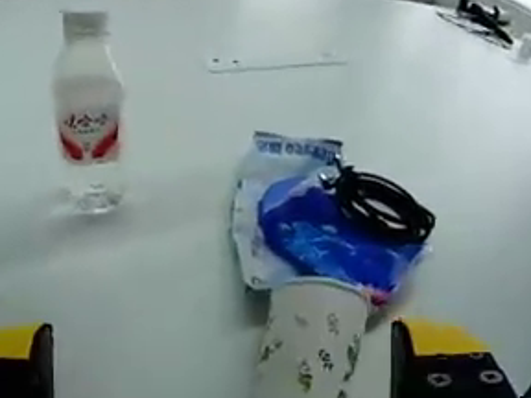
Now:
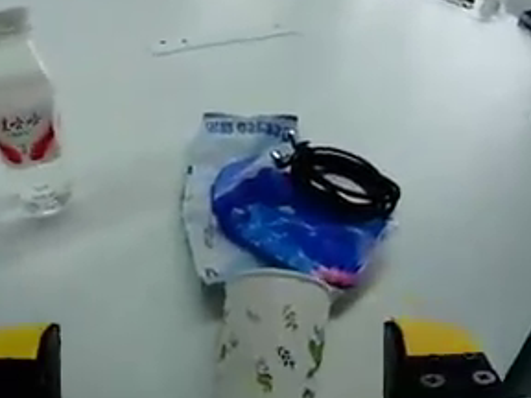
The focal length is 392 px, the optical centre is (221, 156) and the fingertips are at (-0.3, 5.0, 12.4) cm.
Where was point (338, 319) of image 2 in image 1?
[371, 333]
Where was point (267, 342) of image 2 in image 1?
[310, 345]
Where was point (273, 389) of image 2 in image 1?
[312, 389]
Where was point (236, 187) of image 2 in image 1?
[284, 203]
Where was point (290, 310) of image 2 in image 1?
[334, 317]
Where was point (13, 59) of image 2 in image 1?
[88, 60]
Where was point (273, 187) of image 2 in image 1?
[319, 206]
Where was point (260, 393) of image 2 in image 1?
[300, 392]
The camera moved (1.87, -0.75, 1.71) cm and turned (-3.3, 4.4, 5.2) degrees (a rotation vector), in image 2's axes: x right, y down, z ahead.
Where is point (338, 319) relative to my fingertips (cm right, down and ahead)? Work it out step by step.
Same point in image 1: (371, 333)
Lens distortion: too large to triangulate
Depth by eye ≈ 26.1 cm
Right of the camera ≈ 8.6 cm
Down from the camera ≈ 12.0 cm
Offset = (right, down, depth) - fingertips = (8.6, 12.0, 26.1) - (-0.3, 5.0, 12.4) = (8.9, 7.0, 13.7) cm
Between the fingers? no
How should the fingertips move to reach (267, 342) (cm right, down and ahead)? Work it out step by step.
Same point in image 1: (310, 345)
Lens distortion: too large to triangulate
Depth by eye ≈ 18.1 cm
Right of the camera ≈ 2.3 cm
Down from the camera ≈ 9.4 cm
Offset = (right, down, depth) - fingertips = (2.3, 9.4, 18.1) - (-0.3, 5.0, 12.4) = (2.6, 4.4, 5.7) cm
Between the fingers? no
